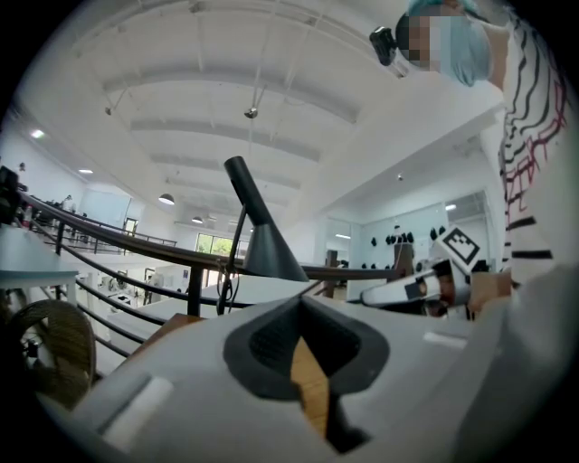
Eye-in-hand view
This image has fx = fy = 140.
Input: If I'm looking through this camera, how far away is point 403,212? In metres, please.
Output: 3.23
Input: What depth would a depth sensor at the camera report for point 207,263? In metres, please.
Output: 0.64
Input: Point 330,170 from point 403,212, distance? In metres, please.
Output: 2.38
